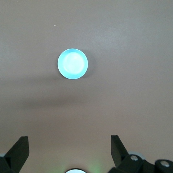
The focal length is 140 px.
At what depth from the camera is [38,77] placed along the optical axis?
1.974 ft

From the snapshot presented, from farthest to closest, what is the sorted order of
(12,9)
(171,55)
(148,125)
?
(148,125)
(171,55)
(12,9)

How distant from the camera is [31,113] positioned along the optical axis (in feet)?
2.10

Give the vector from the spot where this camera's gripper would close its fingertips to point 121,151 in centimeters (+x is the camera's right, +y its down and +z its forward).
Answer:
(4.8, -0.6, -4.7)

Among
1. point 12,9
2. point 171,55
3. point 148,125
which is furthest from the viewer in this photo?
point 148,125

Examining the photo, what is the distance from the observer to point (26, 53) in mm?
577

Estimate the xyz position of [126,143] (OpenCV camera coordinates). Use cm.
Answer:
(19.1, 27.3, 67.2)

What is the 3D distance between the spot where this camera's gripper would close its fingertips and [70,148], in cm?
57.6

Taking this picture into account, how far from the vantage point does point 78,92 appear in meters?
0.62

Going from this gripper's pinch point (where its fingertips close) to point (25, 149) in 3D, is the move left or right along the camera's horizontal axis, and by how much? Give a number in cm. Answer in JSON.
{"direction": "left", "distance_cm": 4.3}

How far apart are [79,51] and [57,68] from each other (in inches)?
4.65

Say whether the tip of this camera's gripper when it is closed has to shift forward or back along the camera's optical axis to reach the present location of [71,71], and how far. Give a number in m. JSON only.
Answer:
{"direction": "forward", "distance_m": 0.433}

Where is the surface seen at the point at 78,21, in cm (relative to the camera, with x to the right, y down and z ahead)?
(-3.1, -25.9, 54.9)

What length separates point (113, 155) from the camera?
13.8 centimetres

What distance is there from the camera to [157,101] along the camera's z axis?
2.054ft

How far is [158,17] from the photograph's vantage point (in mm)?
547

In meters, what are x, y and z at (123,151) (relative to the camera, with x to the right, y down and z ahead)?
(0.030, 0.054, 0.116)

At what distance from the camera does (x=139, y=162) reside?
0.330 ft

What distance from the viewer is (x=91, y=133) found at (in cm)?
66.2

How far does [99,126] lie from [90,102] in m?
0.13

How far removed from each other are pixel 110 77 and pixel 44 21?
35.7 cm

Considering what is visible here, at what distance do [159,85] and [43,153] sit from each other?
2.070 ft

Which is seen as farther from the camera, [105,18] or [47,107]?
[47,107]

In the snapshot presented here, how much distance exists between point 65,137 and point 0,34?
54.2 centimetres

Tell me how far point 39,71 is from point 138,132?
53.0 centimetres

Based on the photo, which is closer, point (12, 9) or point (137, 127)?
point (12, 9)

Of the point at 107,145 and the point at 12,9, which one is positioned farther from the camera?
the point at 107,145
